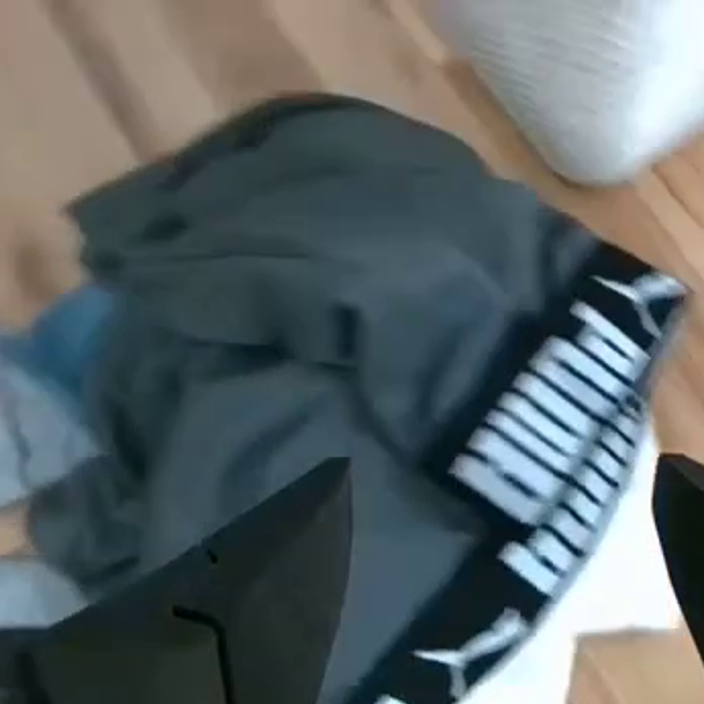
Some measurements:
What's the left-right and up-down distance between where the gripper is pointing and the dark grey garment seen at (296,286)? In millimeters, please. Reply in plain English. -> In the plane at right angles to the fingers, the tool must move to align with the dark grey garment seen at (296,286) by 51 millimeters left and 15 millimeters up.
What is the depth value of the dark grey garment seen at (296,286)? In millimeters, please. Reply in plain English. -> The camera sees the dark grey garment seen at (296,286) at a depth of 171 millimeters.
